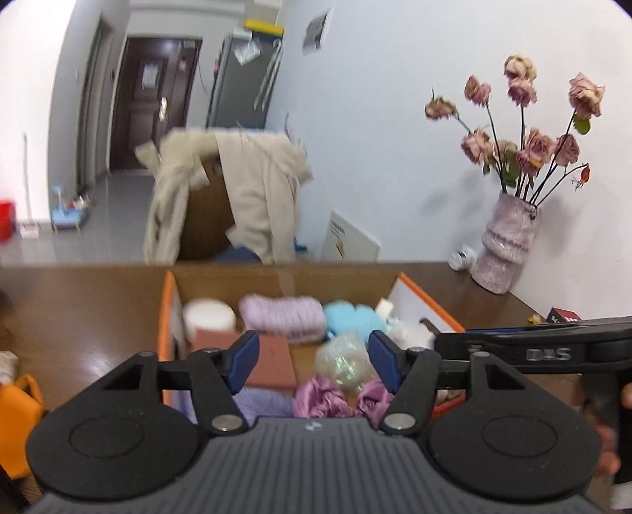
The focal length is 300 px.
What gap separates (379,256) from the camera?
3.969ft

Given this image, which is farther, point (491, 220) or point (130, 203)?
point (130, 203)

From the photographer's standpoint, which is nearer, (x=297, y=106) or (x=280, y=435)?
(x=280, y=435)

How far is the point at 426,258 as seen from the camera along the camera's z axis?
977mm

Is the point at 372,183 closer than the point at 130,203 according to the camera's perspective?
Yes

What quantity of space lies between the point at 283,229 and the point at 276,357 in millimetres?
749

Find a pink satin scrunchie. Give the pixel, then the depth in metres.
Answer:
[339, 397], 0.245 metres

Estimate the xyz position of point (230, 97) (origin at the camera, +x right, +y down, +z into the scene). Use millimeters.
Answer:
(-799, -1558, 2385)

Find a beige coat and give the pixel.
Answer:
(236, 201)

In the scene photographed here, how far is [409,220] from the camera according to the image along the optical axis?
1.050 meters

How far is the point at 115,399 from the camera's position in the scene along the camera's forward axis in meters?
0.058

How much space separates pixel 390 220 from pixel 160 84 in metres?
4.092

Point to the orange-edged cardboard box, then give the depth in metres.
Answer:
(167, 312), 0.247 metres

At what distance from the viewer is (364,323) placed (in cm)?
36.7

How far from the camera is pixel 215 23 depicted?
3025mm

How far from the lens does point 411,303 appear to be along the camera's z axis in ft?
1.355

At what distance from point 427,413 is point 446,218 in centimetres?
94.0

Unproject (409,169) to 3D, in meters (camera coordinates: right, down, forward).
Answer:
(0.352, -0.357, 1.038)

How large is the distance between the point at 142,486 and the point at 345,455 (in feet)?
0.129

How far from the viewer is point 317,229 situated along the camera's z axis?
5.550 ft

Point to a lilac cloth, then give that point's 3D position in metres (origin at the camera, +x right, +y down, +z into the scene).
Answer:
(264, 405), at (-0.041, 0.114, 0.216)
